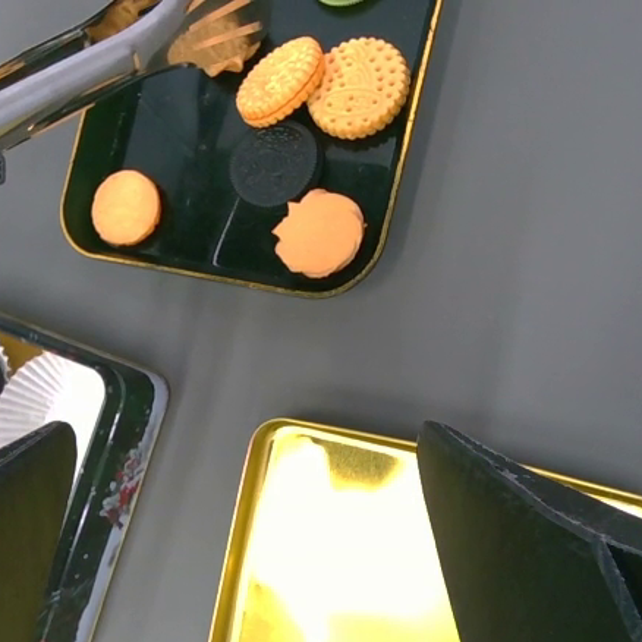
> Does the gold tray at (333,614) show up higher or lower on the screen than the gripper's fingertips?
lower
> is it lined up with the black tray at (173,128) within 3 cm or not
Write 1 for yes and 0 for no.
0
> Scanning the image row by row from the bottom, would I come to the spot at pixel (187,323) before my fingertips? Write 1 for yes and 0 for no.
0
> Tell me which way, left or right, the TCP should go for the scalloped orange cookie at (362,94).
right
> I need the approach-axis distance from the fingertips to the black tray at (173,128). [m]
0.222 m
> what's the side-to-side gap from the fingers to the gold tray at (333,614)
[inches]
right by 1.5 in
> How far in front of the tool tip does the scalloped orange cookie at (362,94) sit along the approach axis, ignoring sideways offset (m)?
0.184 m
